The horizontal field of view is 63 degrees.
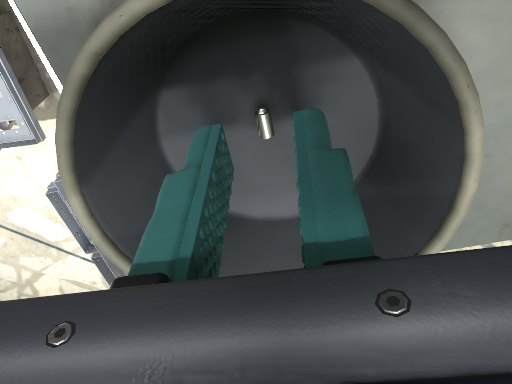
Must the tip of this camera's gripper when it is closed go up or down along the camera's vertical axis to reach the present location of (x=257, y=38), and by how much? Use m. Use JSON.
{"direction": "up", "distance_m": 0.037}

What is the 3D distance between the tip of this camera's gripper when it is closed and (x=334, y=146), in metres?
0.039

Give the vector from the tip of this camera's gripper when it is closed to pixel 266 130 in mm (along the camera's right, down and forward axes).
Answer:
(2, -6, 14)

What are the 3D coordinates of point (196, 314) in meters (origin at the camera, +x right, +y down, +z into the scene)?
(-0.009, 0.018, 0.063)

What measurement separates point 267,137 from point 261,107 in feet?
0.040

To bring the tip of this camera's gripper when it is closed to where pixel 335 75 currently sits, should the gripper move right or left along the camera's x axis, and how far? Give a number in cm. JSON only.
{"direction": "right", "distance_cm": 2.8}

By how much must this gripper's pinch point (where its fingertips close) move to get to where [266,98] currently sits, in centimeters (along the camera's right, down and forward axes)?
(0.2, -1.8, 1.3)

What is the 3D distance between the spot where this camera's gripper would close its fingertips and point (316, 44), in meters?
0.040

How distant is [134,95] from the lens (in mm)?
151

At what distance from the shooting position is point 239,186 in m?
0.190

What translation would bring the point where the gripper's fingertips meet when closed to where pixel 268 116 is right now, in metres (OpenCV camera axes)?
(0.003, -0.011, 0.011)

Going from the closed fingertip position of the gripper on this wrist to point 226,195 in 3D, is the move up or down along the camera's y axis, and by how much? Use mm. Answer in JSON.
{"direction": "down", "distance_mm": 19}

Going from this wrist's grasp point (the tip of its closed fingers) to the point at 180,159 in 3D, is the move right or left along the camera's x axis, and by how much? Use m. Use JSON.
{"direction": "left", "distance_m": 0.035}

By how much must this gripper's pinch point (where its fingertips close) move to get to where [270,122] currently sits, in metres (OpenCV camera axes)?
(0.003, -0.009, 0.013)

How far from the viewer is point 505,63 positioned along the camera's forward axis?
0.512ft

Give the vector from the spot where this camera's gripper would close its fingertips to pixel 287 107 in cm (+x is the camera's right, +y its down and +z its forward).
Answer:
(1.0, -1.5, 1.5)

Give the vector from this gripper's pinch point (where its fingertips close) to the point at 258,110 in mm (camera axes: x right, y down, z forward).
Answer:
(-1, -13, 11)

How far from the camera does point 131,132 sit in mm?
160
